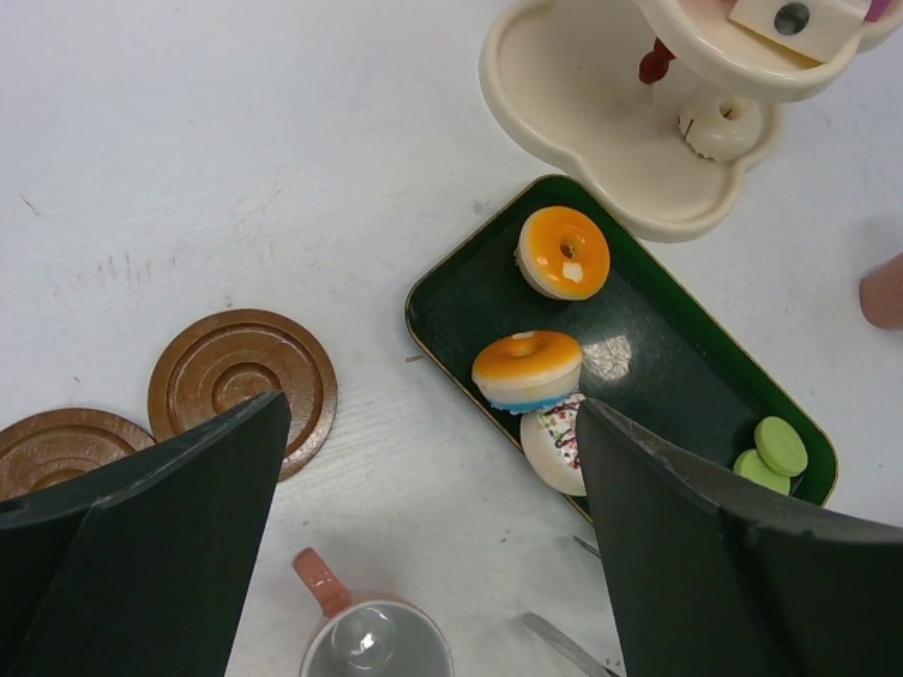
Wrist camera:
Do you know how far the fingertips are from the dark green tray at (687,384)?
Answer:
Around 32.0 cm to the dark green tray at (687,384).
